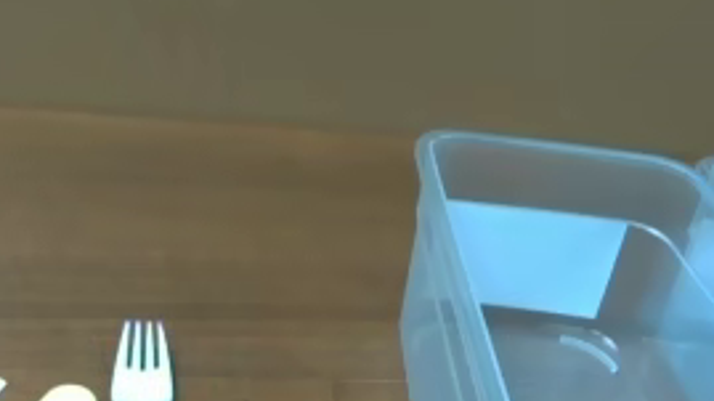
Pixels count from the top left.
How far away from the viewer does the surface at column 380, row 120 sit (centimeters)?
63.5

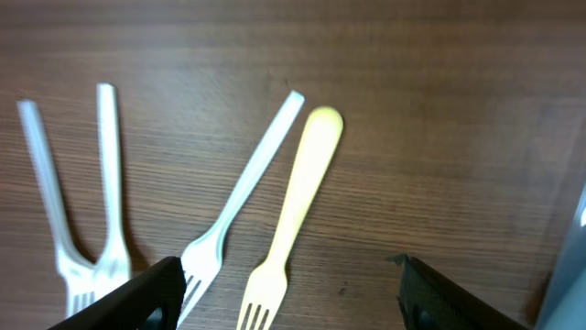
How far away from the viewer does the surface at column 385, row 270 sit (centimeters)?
19.5

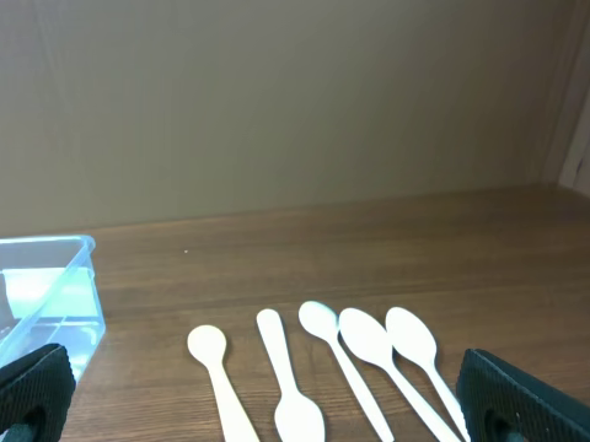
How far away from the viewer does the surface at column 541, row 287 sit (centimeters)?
43.5

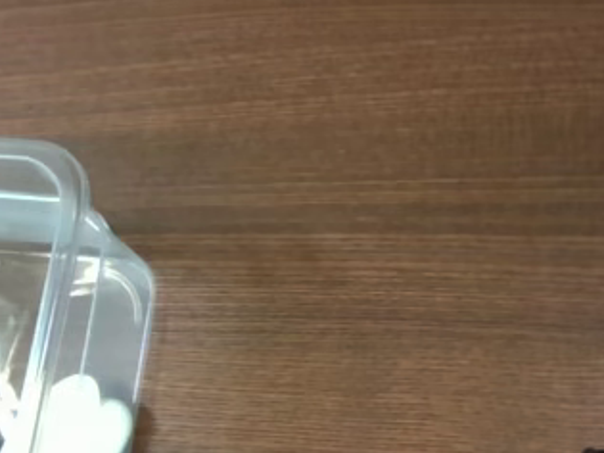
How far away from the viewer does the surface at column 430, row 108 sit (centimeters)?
28.7

